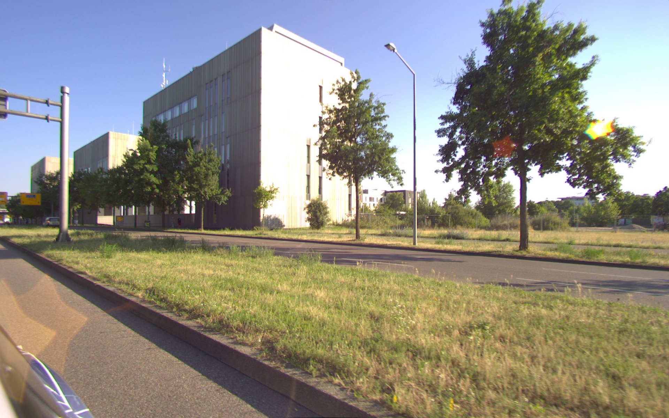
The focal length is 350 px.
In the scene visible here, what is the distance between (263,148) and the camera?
135ft

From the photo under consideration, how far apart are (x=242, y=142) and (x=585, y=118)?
3686 cm

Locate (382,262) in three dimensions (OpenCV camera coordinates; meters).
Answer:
(1.94, 1.94, 12.71)

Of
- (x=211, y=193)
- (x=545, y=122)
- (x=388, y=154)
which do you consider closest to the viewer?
(x=545, y=122)

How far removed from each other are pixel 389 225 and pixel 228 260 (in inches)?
1656

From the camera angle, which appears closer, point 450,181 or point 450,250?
point 450,250

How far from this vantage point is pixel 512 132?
15504mm

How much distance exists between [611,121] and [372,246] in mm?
11775

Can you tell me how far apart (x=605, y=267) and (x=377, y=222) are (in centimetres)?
3687

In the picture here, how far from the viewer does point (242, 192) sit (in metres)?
43.2

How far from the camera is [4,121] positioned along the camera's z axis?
1478cm

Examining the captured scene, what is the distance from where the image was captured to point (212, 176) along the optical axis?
1410 inches

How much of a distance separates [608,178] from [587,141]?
5.42 ft

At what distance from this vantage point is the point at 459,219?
4671 centimetres

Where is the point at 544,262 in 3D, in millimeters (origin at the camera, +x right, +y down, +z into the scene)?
(8476, 2089, 13703)

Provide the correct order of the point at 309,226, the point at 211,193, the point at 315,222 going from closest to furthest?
the point at 211,193 → the point at 315,222 → the point at 309,226

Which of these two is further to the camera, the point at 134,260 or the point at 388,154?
the point at 388,154

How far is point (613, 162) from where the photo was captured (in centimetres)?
1237

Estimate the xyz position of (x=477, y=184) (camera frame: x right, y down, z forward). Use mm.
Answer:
(7924, -1235, 18629)

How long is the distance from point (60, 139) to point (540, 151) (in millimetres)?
21169

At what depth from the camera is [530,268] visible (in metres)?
12.0

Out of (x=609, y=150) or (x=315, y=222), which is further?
(x=315, y=222)

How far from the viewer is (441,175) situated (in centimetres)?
1963
